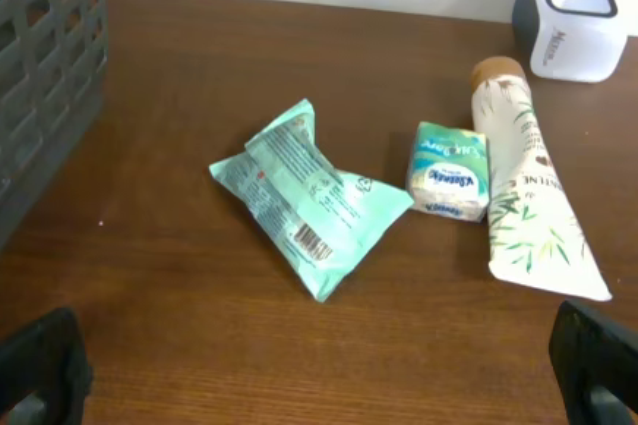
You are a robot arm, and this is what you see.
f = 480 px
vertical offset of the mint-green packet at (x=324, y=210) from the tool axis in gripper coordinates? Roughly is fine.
In the gripper's frame, the vertical correction needed to align with the mint-green packet at (x=324, y=210) is 7 centimeters down.
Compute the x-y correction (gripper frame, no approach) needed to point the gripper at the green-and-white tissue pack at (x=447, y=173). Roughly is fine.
Move the gripper 9 centimeters right and 8 centimeters down.
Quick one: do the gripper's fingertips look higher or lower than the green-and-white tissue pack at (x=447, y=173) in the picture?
In the picture, the gripper's fingertips appear lower than the green-and-white tissue pack at (x=447, y=173).
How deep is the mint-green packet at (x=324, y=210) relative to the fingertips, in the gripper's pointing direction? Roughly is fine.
16 centimeters or so.
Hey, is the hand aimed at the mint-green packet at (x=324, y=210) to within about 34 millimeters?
No
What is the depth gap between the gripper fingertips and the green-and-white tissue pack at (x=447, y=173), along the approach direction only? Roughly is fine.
It's 22 centimeters.
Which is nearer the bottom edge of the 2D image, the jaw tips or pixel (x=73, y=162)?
The jaw tips are nearer the bottom of the 2D image than pixel (x=73, y=162).
